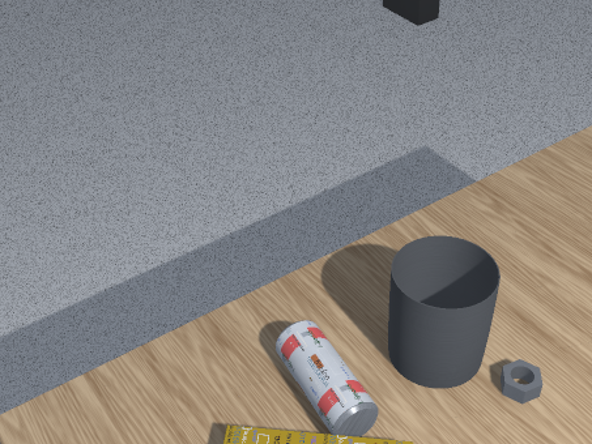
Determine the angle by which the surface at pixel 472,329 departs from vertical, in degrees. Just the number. 1
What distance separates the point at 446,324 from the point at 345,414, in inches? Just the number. 5.2
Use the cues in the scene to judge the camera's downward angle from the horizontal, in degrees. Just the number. 40
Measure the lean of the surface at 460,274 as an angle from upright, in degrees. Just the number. 1
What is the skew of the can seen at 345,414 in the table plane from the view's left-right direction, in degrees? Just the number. 62
